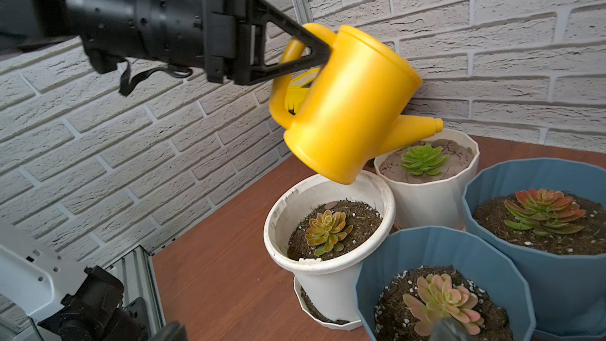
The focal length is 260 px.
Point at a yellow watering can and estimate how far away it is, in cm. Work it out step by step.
Location: (349, 102)
Opposite edges: (285, 129), (404, 59)
Apparent span = √((404 − 285)² + (129 − 59)²) = 138 px
True span ≈ 12.3 cm
Distance from the camera = focal length × true span / apparent span = 260 × 12.3 / 138 = 23.2 cm
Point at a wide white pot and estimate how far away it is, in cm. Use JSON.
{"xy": [328, 278], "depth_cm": 28.0}
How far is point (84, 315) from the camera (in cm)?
36.6
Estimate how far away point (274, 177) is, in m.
0.740
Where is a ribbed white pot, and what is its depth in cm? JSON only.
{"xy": [425, 194], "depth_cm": 33.4}
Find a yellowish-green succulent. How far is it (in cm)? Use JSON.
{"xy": [326, 230], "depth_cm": 33.8}
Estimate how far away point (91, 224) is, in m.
0.636
